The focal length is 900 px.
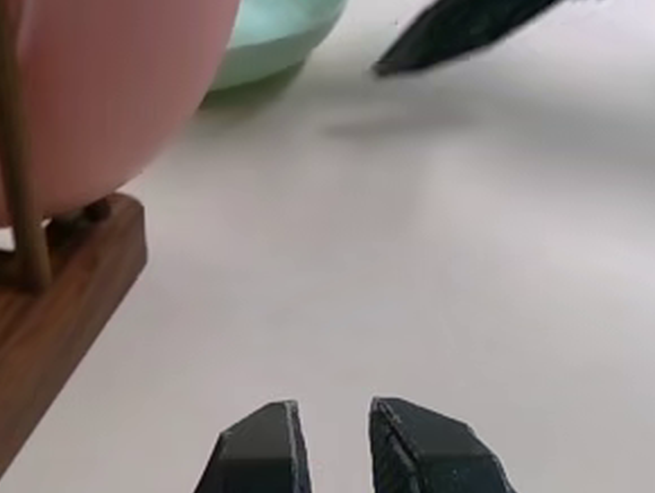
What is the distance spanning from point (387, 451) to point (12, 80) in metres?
0.14

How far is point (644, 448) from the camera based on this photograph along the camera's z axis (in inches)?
8.47

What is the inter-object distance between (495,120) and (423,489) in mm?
300

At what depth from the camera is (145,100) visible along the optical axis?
0.21m

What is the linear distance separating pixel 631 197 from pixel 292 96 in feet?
0.44

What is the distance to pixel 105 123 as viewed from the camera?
208 mm

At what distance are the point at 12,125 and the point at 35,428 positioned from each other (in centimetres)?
7.0

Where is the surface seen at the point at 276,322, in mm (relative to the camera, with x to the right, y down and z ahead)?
(-14, 21, 244)

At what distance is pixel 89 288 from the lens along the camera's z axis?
228mm

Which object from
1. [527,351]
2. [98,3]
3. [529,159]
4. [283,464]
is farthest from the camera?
[529,159]

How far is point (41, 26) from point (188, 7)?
3.1 cm

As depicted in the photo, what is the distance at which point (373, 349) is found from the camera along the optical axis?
23.7 cm

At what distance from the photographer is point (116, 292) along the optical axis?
9.61 inches

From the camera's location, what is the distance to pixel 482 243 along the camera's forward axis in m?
0.29

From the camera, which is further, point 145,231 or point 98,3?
point 145,231

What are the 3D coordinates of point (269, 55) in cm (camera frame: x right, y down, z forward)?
(-2.3, -7.4, 35.8)

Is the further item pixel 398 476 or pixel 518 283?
pixel 518 283

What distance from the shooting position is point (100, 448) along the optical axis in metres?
0.20

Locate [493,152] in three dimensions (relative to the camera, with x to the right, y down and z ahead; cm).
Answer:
(6.0, -3.4, 34.0)

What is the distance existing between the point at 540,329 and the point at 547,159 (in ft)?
0.34

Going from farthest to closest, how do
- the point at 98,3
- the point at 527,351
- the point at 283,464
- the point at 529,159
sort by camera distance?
1. the point at 529,159
2. the point at 527,351
3. the point at 98,3
4. the point at 283,464

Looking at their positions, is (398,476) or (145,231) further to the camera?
(145,231)

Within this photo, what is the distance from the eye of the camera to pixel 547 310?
10.21 inches
